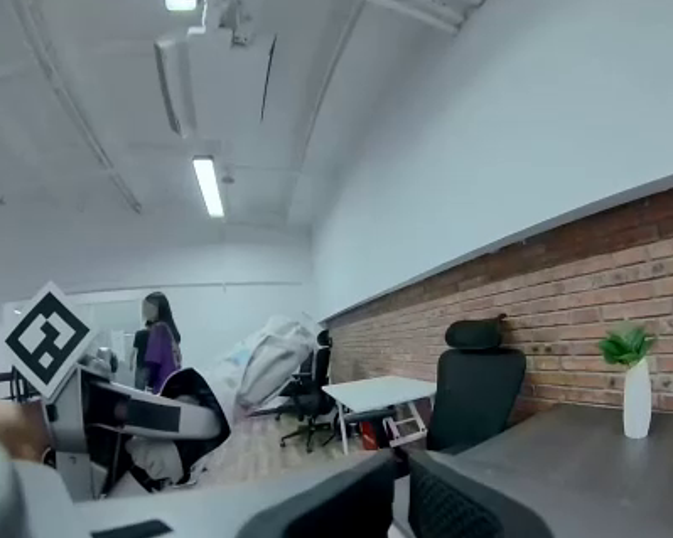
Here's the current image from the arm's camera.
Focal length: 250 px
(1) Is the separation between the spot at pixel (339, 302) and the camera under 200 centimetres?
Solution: No.
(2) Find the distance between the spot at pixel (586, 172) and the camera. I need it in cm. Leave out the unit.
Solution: 56.3
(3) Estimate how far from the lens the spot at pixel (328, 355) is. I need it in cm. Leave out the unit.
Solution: 266.7
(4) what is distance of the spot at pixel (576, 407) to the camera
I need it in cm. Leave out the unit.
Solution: 54.4
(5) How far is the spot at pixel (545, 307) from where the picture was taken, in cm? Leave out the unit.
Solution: 77.5
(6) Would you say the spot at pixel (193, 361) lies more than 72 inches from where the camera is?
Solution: Yes.
